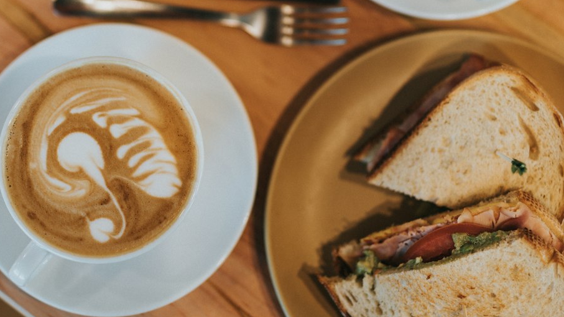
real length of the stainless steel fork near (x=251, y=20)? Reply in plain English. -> Physically, the stainless steel fork near (x=251, y=20) is about 18.1 cm in length.
